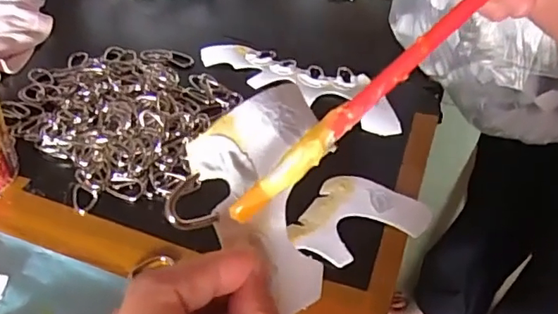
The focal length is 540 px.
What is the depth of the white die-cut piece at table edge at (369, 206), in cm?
43.7
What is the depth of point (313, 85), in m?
0.58
